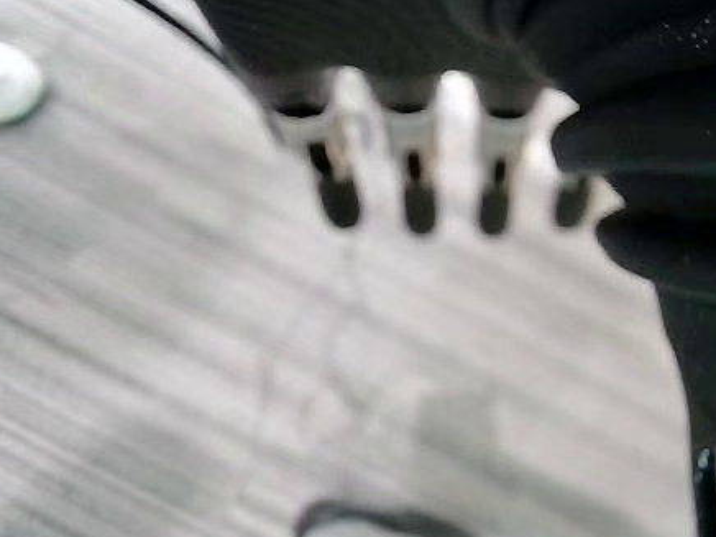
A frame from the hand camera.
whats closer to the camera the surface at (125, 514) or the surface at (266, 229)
The surface at (125, 514) sits closer.
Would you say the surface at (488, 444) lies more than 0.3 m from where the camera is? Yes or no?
Yes
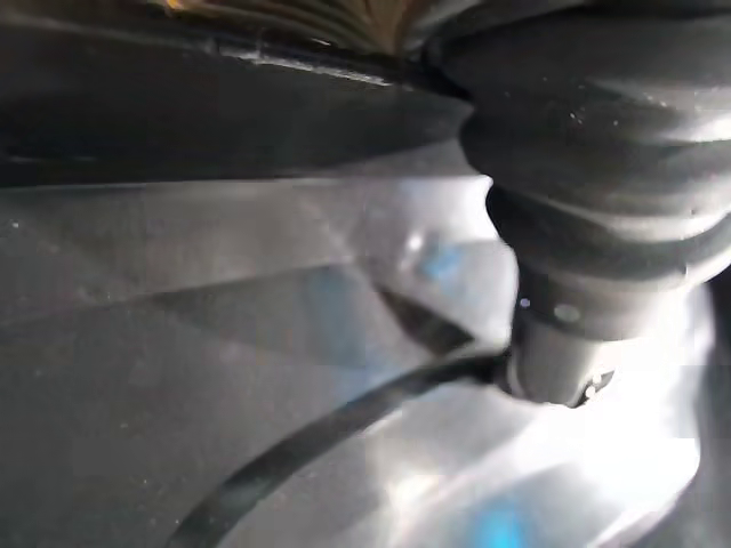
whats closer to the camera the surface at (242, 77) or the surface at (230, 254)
The surface at (242, 77) sits closer.
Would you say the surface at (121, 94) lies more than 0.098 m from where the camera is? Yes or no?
No
